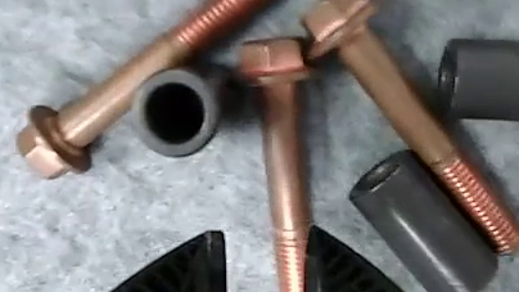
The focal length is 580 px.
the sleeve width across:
1.9 centimetres
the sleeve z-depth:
14.1 centimetres
